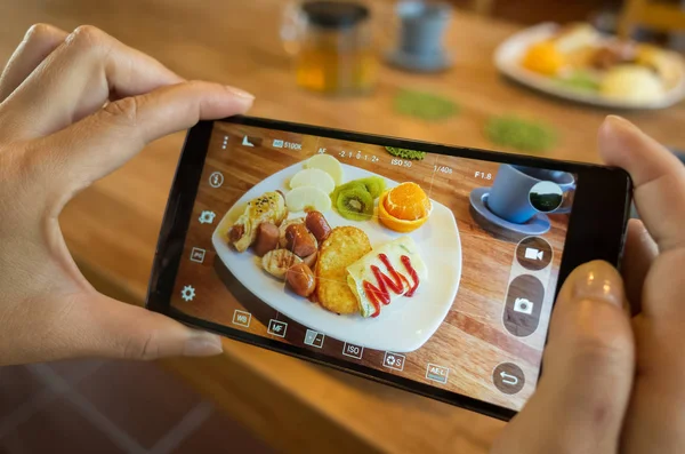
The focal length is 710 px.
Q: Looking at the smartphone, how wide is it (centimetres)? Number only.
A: 7.4
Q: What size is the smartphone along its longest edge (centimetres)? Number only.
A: 14.3
